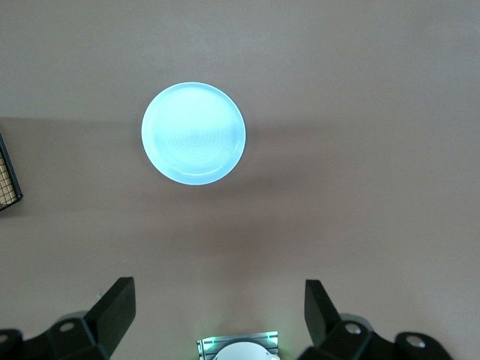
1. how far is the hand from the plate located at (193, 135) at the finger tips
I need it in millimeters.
410 millimeters.
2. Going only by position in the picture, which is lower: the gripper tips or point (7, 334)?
Point (7, 334).
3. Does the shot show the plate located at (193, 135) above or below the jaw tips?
Above.
